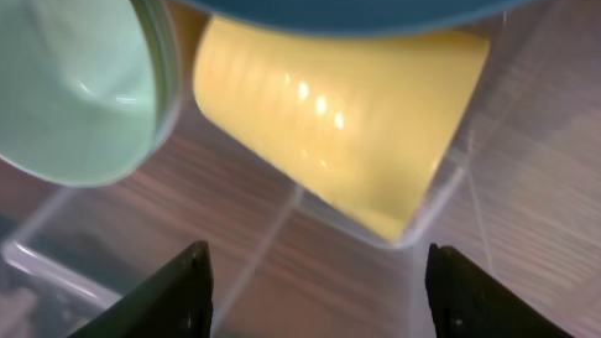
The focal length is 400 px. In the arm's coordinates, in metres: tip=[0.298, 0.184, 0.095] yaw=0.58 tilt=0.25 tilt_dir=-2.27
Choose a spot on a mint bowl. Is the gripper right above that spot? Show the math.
Mint bowl: pixel (38, 40)
Where the gripper would land: (354, 181)
Gap right in the picture ≈ -0.172 m
Gap up in the picture ≈ 0.012 m
Picture right, in the arm's axes = (cos(yaw), sin(yaw)) = (cos(0.58), sin(0.58)) = (0.836, 0.548)
Picture up, in the arm's axes = (-sin(yaw), cos(yaw)) = (-0.548, 0.836)
Move = gap right * picture right + gap up * picture up = -0.172 * (0.836, 0.548) + 0.012 * (-0.548, 0.836) = (-0.150, -0.084) m
New position = tip + move = (0.298, 0.184) + (-0.150, -0.084) = (0.148, 0.100) m
Length of the move = sqrt((-0.150)^2 + (-0.084)^2) = 0.172 m
Lined up (within 0.02 m)? 0.172 >= 0.02, so no
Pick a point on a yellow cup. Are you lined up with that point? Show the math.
Yellow cup: pixel (340, 121)
Where the gripper would land: (354, 181)
Gap right in the picture ≈ -0.005 m
Gap up in the picture ≈ 0.018 m
Picture right, in the arm's axes = (cos(yaw), sin(yaw)) = (cos(0.58), sin(0.58)) = (0.836, 0.548)
Picture up, in the arm's axes = (-sin(yaw), cos(yaw)) = (-0.548, 0.836)
Move = gap right * picture right + gap up * picture up = -0.005 * (0.836, 0.548) + 0.018 * (-0.548, 0.836) = (-0.014, 0.012) m
New position = tip + move = (0.298, 0.184) + (-0.014, 0.012) = (0.284, 0.196) m
Length of the move = sqrt((-0.014)^2 + 0.012^2) = 0.018 m
Lined up (within 0.02 m)? 0.018 < 0.02, so yes
